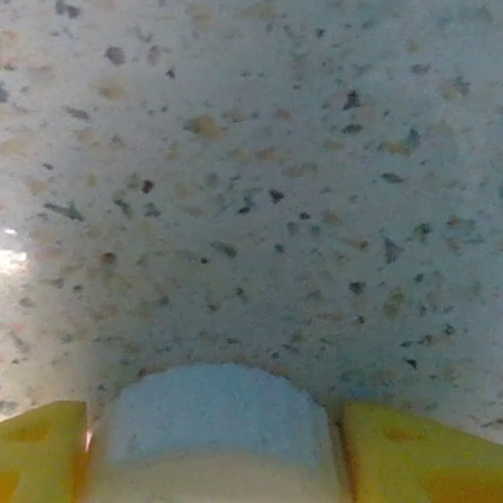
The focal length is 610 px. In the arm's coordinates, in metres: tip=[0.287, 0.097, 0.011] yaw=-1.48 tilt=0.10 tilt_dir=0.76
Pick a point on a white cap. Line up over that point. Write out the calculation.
White cap: at (213, 441)
Spot straight below the gripper: (216, 433)
Offset right in the picture ≈ 0.001 m
Offset up in the picture ≈ 0.010 m
Picture right, in the arm's axes = (cos(yaw), sin(yaw)) = (cos(-1.48), sin(-1.48)) = (0.091, -0.996)
Picture up, in the arm's axes = (-sin(yaw), cos(yaw)) = (0.996, 0.091)
Move = offset right · picture right + offset up · picture up = 0.001 · (0.091, -0.996) + 0.010 · (0.996, 0.091) = (0.010, 0.000) m
New position = tip + move = (0.287, 0.097) + (0.010, 0.000) = (0.297, 0.097) m
Length of the move = √(0.010² + 0.000²) = 0.010 m
Lined up before the move (within 0.02 m)? 0.010 < 0.02, so yes
